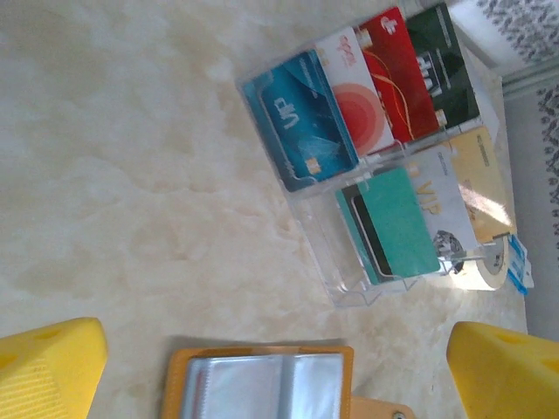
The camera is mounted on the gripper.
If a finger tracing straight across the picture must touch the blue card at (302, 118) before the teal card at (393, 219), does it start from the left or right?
left
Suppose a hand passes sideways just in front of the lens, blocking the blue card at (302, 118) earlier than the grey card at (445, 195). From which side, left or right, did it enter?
left
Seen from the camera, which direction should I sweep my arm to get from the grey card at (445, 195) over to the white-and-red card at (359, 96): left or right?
left
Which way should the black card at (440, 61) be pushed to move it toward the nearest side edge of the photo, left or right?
right
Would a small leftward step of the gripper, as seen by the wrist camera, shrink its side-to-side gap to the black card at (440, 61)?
no
